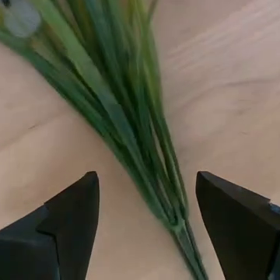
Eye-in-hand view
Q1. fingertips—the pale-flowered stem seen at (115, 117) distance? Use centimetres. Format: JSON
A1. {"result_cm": 3.3}

